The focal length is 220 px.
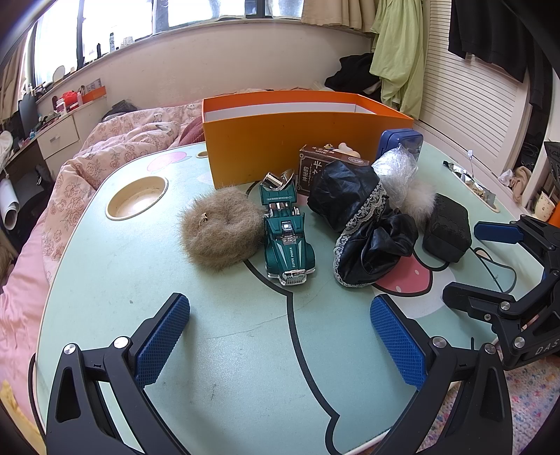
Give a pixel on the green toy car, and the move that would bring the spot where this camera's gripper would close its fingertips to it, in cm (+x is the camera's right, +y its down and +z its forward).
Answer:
(288, 242), offset (0.5, -3.1, -0.9)

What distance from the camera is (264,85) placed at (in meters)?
1.100

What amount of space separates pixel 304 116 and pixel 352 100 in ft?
0.597

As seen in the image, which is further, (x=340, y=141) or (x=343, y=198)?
(x=340, y=141)

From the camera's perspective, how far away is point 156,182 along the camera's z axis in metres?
0.217

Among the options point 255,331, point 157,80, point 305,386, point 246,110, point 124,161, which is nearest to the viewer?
point 305,386

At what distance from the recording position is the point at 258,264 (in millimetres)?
136

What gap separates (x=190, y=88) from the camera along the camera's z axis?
3.259ft

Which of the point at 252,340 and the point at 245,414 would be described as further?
the point at 252,340

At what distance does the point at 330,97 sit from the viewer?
27.2cm

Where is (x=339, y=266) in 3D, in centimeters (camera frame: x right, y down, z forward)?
(3.5, 1.8, 12.0)

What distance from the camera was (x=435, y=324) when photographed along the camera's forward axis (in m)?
0.101

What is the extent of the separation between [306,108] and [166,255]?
0.270m

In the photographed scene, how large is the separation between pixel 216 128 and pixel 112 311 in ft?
0.515

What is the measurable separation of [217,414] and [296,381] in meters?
0.043

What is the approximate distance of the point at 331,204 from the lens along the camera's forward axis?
132 mm

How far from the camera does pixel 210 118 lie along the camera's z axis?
0.245 meters

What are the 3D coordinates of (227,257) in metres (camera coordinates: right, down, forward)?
(-0.031, 0.014, 0.125)
